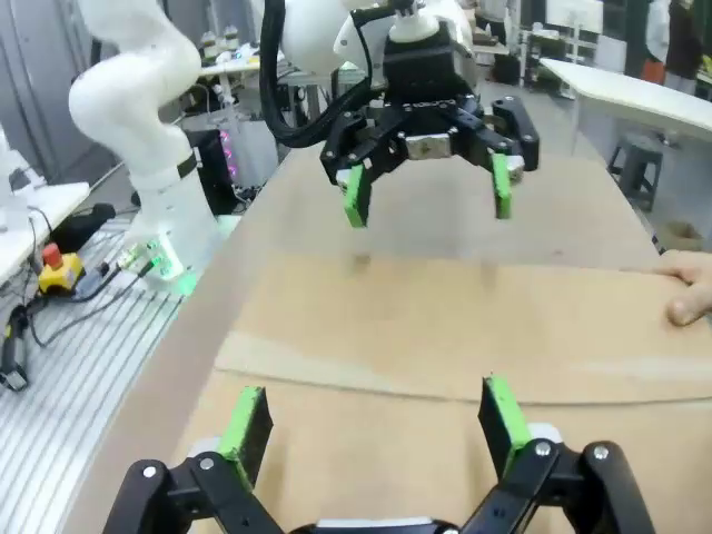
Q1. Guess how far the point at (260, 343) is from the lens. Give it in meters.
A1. About 0.239 meters.

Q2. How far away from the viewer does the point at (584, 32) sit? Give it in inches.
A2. Approximately 124.1 inches.

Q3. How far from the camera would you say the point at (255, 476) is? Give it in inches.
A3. Approximately 4.5 inches.

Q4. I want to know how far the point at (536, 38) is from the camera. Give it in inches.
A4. I'd estimate 134.8 inches.

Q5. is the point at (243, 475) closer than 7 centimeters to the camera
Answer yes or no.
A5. No.

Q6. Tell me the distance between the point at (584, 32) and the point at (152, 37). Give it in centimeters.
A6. They're about 435.4 centimeters apart.

